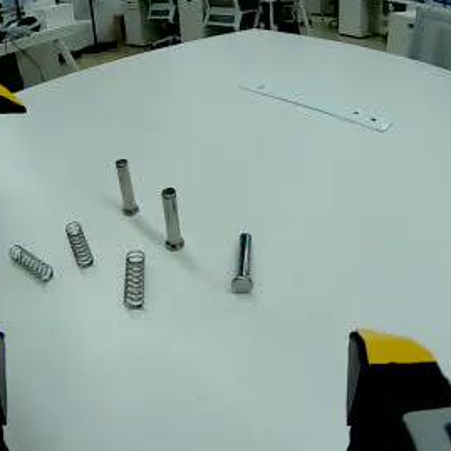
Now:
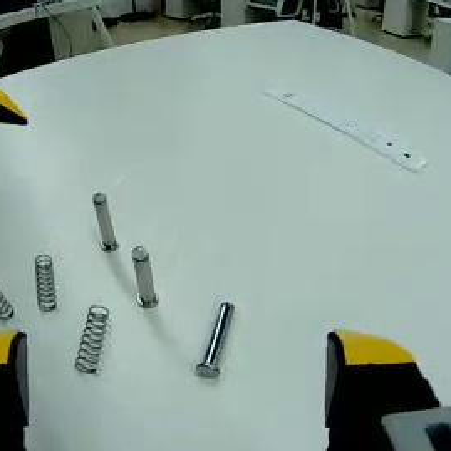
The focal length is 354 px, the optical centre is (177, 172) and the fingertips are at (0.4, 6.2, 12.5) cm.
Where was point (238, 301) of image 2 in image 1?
[253, 233]
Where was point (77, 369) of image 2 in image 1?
[125, 307]
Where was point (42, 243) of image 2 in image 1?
[68, 216]
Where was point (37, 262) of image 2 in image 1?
[68, 230]
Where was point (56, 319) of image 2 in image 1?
[94, 273]
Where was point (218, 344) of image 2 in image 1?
[248, 261]
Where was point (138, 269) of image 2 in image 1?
[167, 211]
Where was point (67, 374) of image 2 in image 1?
[116, 313]
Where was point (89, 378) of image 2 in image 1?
[136, 312]
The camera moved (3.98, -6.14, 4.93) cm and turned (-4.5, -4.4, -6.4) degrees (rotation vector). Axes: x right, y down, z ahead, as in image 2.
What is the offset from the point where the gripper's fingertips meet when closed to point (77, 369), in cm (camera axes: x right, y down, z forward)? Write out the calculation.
Same point in image 1: (125, 307)
Lens distortion: too large to triangulate
Depth: about 21.8 cm
Right of the camera: about -7.2 cm
Down from the camera: about 14.1 cm
Offset = (right, down, depth) - fingertips = (-7.2, 14.1, 21.8) - (0.4, 6.2, 12.5) = (-7.6, 7.9, 9.3) cm
Between the fingers? no
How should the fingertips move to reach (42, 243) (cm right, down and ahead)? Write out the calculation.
Same point in image 1: (68, 216)
Lens distortion: significant, but it mostly cancels in the depth
Corrected for the turn = (68, 216) rotated by (4.5, 4.4, 6.4) degrees = (95, 177)
Disparity in y = 177 - 243 = -66 px
Pixels from centre = 177 - 172 = 5 px
Depth = (focal length * move down - pixels from centre * move ahead) / disparity = (354 * (-6.14) - 5 * 4.93) / (-66) = (-2173.56 - 24.65) / (-66) = -2198.21 / (-66) = 33.3 cm
Right of the camera: about -13.6 cm
Down from the camera: about 7.2 cm
Offset = (right, down, depth) - fingertips = (-13.6, 7.2, 33.3) - (0.4, 6.2, 12.5) = (-14.0, 1.0, 20.8) cm
Between the fingers? no
